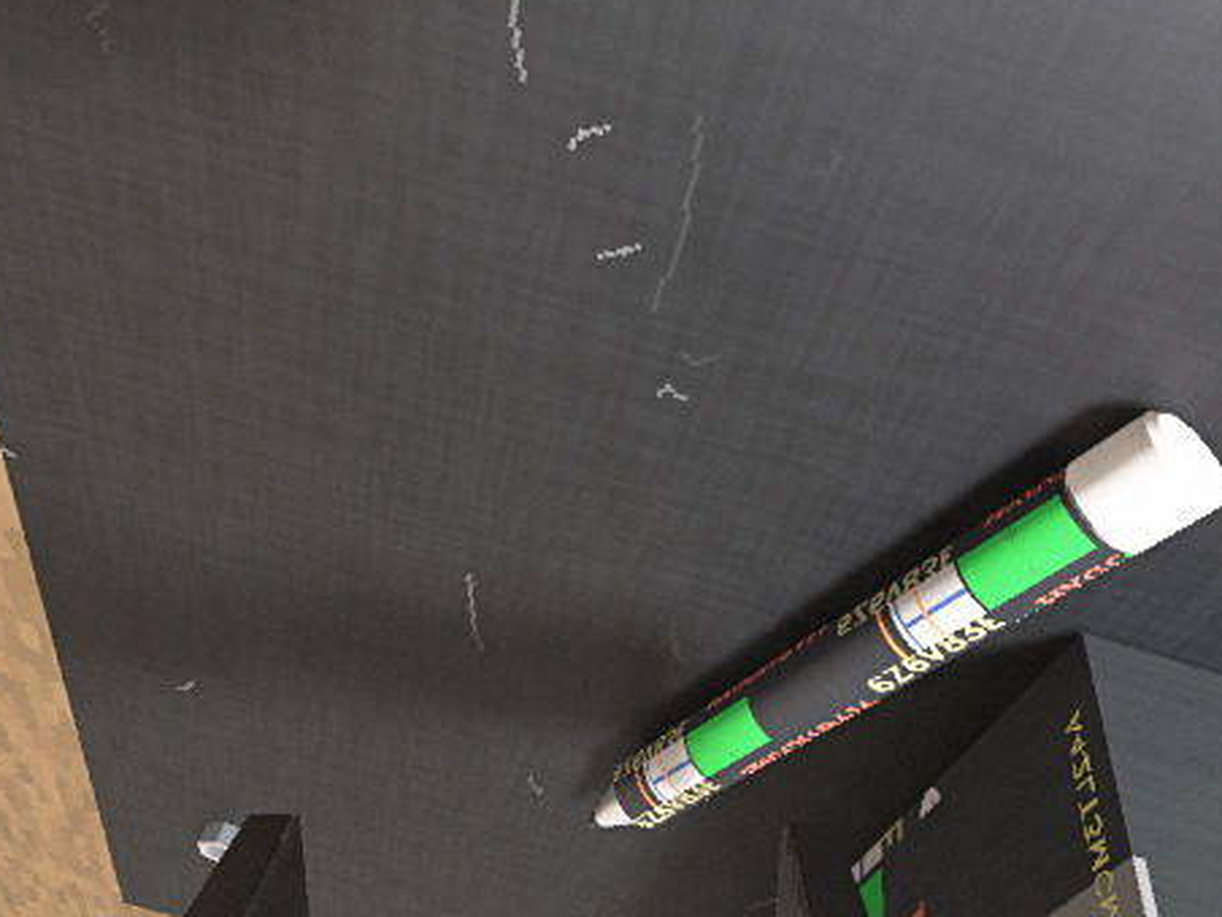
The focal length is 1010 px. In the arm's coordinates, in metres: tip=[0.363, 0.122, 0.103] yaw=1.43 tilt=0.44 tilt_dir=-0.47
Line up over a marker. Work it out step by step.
Marker: at (931, 615)
Spot straight below the gripper: (600, 627)
Offset right in the image ≈ 0.046 m
Offset up in the image ≈ 0.027 m
Image right, in the arm's axes = (cos(yaw), sin(yaw)) = (cos(1.43), sin(1.43)) = (0.140, 0.990)
Image up, in the arm's axes = (-sin(yaw), cos(yaw)) = (-0.990, 0.140)
Move = offset right × image right + offset up × image up = 0.046 × (0.140, 0.990) + 0.027 × (-0.990, 0.140) = (-0.020, 0.049) m
Target = tip + move = (0.363, 0.122) + (-0.020, 0.049) = (0.343, 0.171) m
Distance to move = √((-0.020)² + 0.049²) = 0.053 m
Lined up to begin with (within 0.02 m)? 0.053 ≥ 0.02, so no
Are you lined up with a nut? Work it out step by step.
Nut: at (217, 839)
Spot straight below the gripper: (600, 627)
Offset right in the image ≈ -0.088 m
Offset up in the image ≈ -0.090 m
Image right, in the arm's axes = (cos(yaw), sin(yaw)) = (cos(1.43), sin(1.43)) = (0.140, 0.990)
Image up, in the arm's axes = (-sin(yaw), cos(yaw)) = (-0.990, 0.140)
Move = offset right × image right + offset up × image up = -0.088 × (0.140, 0.990) + (-0.090) × (-0.990, 0.140) = (0.077, -0.100) m
Target = tip + move = (0.363, 0.122) + (0.077, -0.100) = (0.440, 0.022) m
Distance to move = √(0.077² + (-0.100)²) = 0.126 m
Lined up (within 0.02 m)? 0.126 ≥ 0.02, so no
